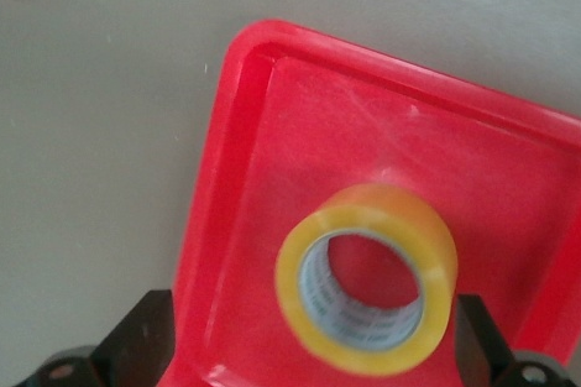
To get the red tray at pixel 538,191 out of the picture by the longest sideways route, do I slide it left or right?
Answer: left
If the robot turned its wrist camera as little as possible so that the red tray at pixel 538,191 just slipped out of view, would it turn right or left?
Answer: left
